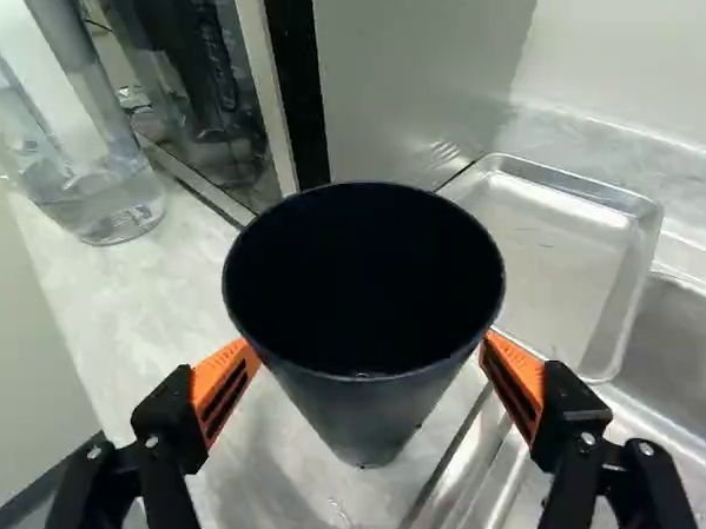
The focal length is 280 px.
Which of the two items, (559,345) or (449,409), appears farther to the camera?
(559,345)

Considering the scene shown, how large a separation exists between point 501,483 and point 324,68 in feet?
0.928

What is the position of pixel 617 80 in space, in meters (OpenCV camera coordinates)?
(0.342, -0.239, 0.348)

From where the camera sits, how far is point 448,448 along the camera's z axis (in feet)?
0.625

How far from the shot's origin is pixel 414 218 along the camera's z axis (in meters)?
0.124

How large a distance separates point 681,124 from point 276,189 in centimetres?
49.2

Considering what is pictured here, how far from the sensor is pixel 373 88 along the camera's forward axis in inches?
7.91

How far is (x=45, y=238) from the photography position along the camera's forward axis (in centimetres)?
37.9

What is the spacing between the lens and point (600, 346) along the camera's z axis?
218 millimetres

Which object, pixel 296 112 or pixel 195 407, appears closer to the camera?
pixel 195 407

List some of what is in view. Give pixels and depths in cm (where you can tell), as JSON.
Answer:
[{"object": "tray", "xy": [543, 239], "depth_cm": 33.4}, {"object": "dark cup", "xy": [375, 417]}]

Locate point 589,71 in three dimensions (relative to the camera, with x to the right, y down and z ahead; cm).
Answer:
(31.6, -25.8, 36.3)

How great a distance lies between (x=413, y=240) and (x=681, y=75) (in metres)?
0.452

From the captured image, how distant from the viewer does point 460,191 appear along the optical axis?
39.9cm

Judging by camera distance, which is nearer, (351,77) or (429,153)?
(351,77)

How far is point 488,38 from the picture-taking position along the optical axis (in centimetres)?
28.0

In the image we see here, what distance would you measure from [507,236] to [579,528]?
12.47 inches

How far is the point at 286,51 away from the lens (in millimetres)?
148
